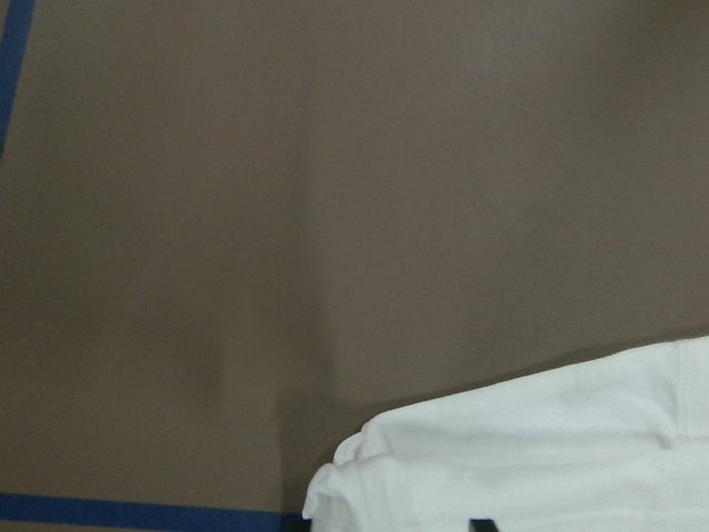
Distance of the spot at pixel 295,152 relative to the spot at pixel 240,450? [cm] around 12.8 centimetres
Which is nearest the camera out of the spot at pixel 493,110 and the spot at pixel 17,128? the spot at pixel 17,128
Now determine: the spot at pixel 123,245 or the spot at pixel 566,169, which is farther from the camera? the spot at pixel 566,169
